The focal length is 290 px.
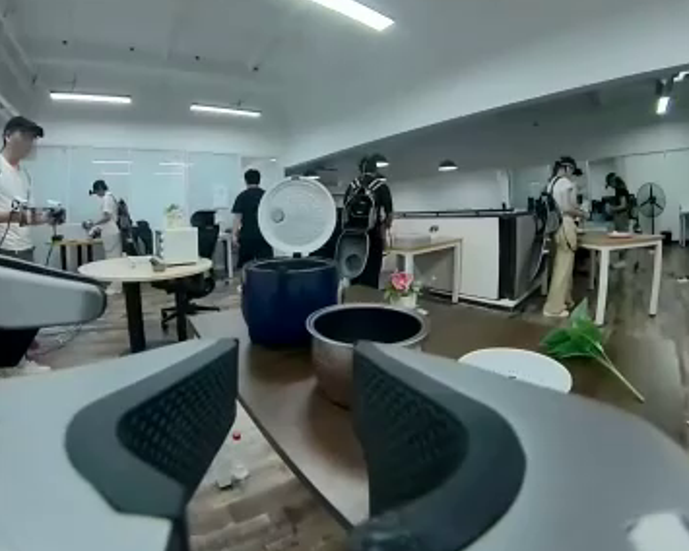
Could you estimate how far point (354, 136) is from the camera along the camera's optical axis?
4.160 meters

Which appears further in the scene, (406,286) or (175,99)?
(175,99)

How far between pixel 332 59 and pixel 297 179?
4299 mm

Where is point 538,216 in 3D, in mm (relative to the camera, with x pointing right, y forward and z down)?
(1938, 2681, -491)

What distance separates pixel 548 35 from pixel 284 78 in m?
4.322

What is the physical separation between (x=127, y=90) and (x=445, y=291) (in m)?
6.140

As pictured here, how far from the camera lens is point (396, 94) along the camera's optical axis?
11.194 ft

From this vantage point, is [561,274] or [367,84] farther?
[367,84]

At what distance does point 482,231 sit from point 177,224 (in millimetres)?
2896

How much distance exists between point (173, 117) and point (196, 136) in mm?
595

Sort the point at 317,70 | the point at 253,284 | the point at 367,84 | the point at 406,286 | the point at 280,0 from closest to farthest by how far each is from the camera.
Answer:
the point at 253,284 → the point at 406,286 → the point at 280,0 → the point at 367,84 → the point at 317,70

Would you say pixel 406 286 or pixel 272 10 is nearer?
pixel 406 286

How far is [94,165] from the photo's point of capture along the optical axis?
3741 millimetres

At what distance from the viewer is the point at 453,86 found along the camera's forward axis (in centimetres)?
284.5

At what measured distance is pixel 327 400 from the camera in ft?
1.858

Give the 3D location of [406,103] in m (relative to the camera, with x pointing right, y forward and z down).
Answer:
(0.873, 3.356, -2.160)

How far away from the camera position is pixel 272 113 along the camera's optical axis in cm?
539.4

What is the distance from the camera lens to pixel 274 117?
5437mm

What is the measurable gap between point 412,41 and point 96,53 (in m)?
4.735

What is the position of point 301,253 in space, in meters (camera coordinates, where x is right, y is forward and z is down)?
(-0.139, 0.959, -0.071)

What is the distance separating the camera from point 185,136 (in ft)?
14.950

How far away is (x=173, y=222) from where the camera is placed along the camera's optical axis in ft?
6.288

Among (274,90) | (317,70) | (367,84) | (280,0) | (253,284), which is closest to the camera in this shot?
(253,284)
